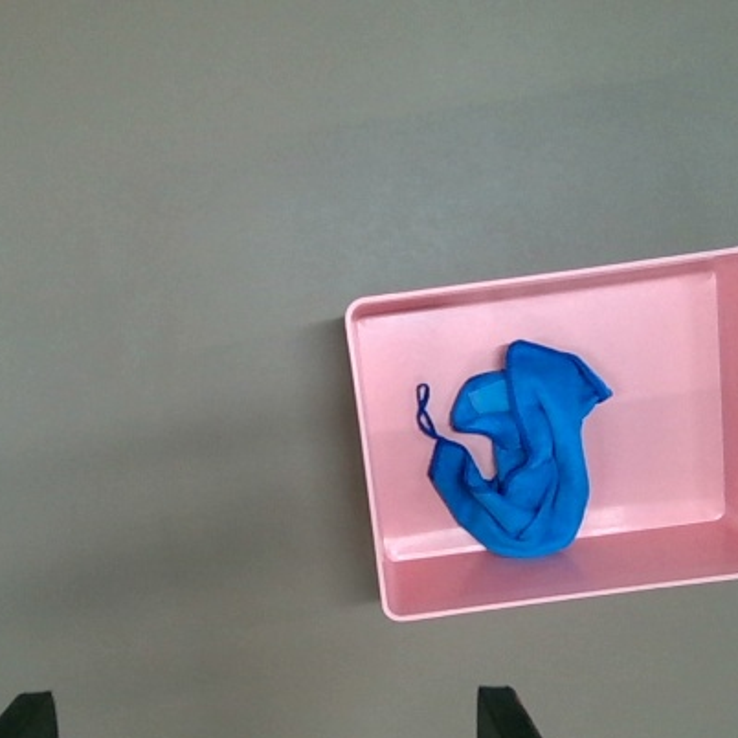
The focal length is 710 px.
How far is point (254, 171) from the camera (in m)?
0.57
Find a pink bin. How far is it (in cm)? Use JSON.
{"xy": [700, 445], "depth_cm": 60.7}
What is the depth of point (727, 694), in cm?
64.9
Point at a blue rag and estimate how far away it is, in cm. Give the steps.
Position in the image: (527, 404)
Edges: (481, 540), (525, 341)
Apparent span = sqrt((525 - 481)**2 + (540 - 341)**2) = 204 px
Real span ~ 16.9 cm
Distance = focal length * real span / apparent span = 710 * 16.9 / 204 = 58.8 cm
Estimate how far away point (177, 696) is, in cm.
65.8
